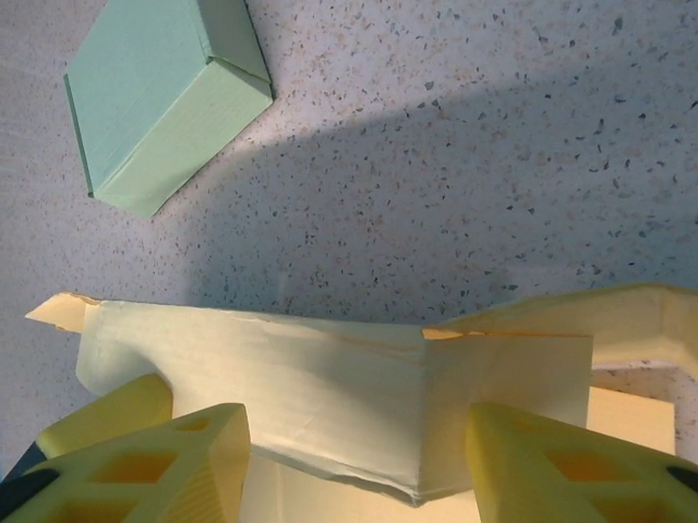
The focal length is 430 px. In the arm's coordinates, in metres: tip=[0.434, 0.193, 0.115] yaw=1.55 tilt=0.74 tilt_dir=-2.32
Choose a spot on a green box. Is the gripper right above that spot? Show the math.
Green box: at (164, 98)
Spot straight below the gripper: (368, 418)
Error right in the image ~ -0.166 m
Error up in the image ~ 0.130 m
Image right, in the arm's axes = (cos(yaw), sin(yaw)) = (cos(1.55), sin(1.55)) = (0.021, 1.000)
Image up, in the arm's axes = (-sin(yaw), cos(yaw)) = (-1.000, 0.021)
Move = error right * image right + error up * image up = -0.166 * (0.021, 1.000) + 0.130 * (-1.000, 0.021) = (-0.133, -0.163) m
Goal = tip + move = (0.434, 0.193) + (-0.133, -0.163) = (0.301, 0.030) m
Length of the move = sqrt((-0.133)**2 + (-0.163)**2) = 0.210 m
Lined up (within 0.02 m)? 0.210 >= 0.02, so no
